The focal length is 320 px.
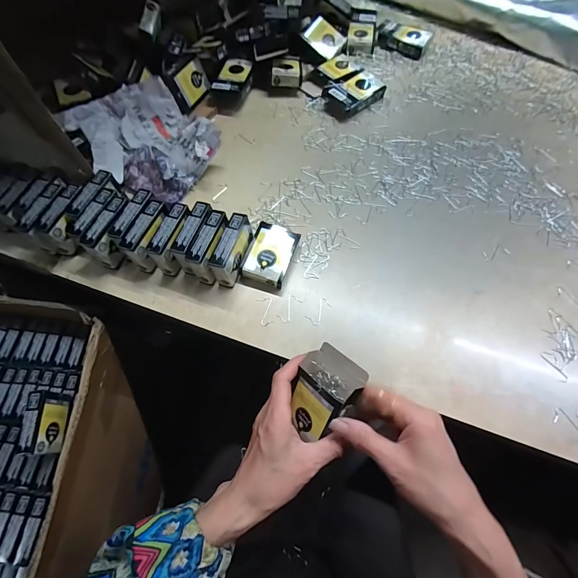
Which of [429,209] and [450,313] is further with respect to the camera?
[429,209]

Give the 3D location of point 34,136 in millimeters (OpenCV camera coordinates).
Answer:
(-398, -239, 500)

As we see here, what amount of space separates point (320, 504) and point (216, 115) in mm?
634

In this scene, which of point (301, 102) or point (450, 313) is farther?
point (301, 102)

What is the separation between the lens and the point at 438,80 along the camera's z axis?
1.852ft

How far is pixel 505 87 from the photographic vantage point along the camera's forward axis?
0.55 metres

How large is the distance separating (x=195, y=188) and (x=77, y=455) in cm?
37.1

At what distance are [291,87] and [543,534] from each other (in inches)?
37.46

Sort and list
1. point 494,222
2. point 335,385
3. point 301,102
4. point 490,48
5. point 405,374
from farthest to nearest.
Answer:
point 490,48, point 301,102, point 494,222, point 405,374, point 335,385

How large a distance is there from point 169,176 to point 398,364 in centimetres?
38.8

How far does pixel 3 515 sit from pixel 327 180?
1.970 feet

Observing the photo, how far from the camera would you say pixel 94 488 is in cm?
41.8

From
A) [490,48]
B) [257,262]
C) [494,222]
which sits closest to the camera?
[257,262]

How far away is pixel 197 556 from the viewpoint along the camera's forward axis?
0.26 meters

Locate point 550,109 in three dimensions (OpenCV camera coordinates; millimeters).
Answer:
(431, -295, 527)

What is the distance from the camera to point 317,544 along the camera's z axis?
0.45 metres

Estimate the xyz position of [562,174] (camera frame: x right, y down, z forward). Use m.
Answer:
(0.401, -0.168, 0.469)

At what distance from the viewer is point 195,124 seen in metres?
0.43

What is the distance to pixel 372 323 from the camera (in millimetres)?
379

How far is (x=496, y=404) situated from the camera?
34.2 centimetres

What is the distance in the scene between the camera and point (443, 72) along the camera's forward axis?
0.57 meters

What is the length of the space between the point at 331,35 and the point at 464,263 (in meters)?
0.46

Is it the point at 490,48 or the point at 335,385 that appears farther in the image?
the point at 490,48
